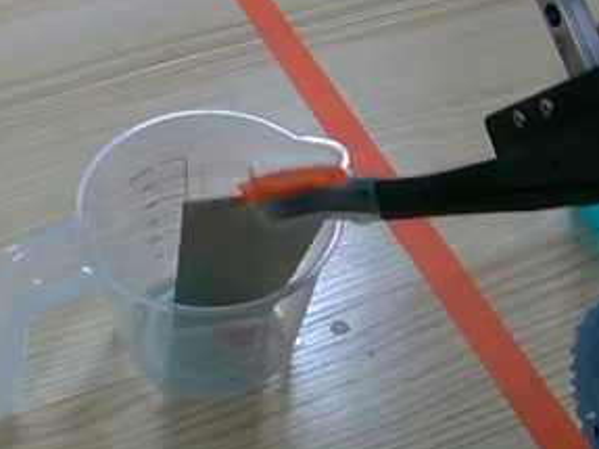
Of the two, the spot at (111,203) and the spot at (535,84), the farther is the spot at (535,84).
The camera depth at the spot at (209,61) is forty-seven centimetres.
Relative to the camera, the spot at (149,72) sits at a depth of forty-six centimetres.
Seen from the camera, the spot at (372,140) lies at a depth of forty-four centimetres.
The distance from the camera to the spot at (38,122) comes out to forty-three centimetres.
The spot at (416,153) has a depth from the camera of forty-four centimetres.
